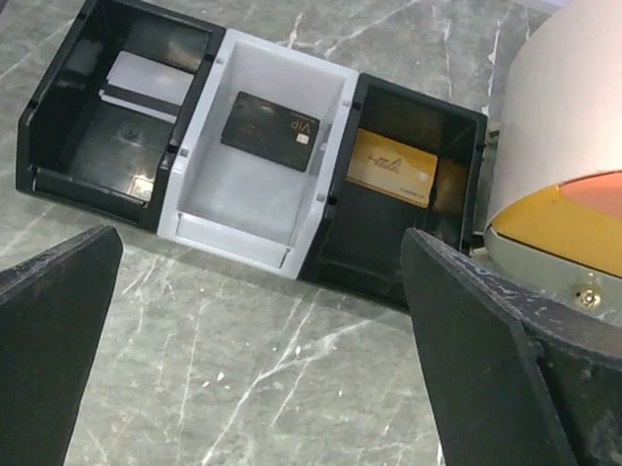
Q: Is the black card near [270, 130] to the gripper's left or to its right? Return JSON.
A: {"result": "left"}
Q: Please say if the grey card near [144, 82] is on the left or right of the tool. Return JSON.
A: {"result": "left"}
Q: What is the forward (approach-axis) distance from the jaw tips to the orange-gold card near [391, 170] in mm? Return JSON.
A: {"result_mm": 252}
Q: how far is the grey card near [144, 82] in front of gripper along the direction its pointing
(Unit: mm) Return JSON.
A: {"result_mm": 314}
Q: Along the approach vector, what's the offset from the TCP to the black card near [270, 130] in mm? Return JSON.
A: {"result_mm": 280}
